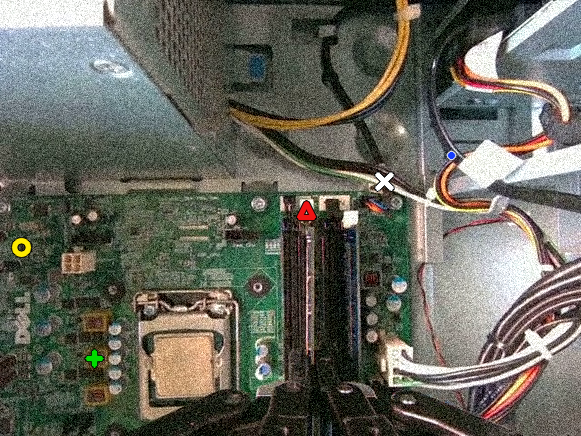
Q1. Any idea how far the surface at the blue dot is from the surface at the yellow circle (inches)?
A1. 8.2

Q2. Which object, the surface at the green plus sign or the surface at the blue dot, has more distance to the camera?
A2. surface at the green plus sign

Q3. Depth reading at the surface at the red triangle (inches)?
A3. 6.9

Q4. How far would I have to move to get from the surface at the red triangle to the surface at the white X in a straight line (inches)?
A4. 1.8

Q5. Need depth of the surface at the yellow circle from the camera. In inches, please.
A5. 7.2

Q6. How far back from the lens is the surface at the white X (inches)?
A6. 7.3

